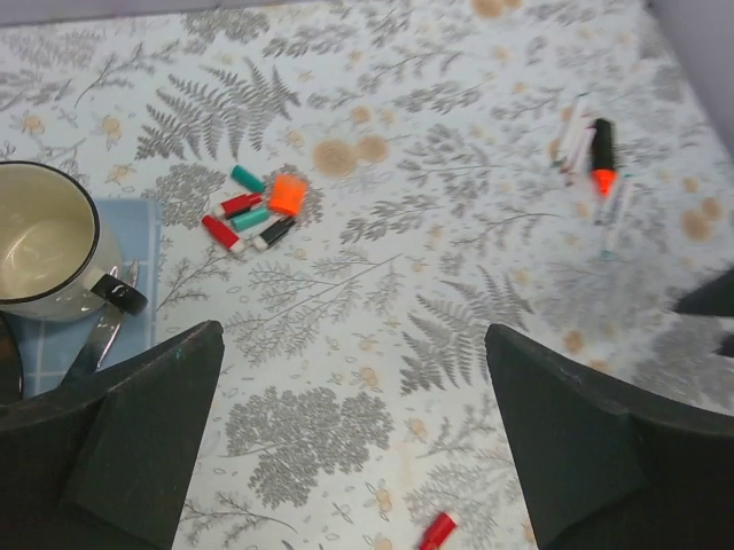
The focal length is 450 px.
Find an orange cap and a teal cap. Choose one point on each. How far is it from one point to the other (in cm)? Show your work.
Orange cap: pixel (289, 188), depth ≈ 38.9 cm
Teal cap: pixel (256, 217), depth ≈ 38.0 cm
Difference across the image ≈ 3.7 cm
Depth difference = 38.9 - 38.0 = 0.9 cm
Total distance = √(difference across the image² + depth difference²) = √(3.7² + 0.9²) = 3.8 cm
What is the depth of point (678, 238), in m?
0.506
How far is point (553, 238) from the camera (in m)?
0.462
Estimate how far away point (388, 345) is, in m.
0.388
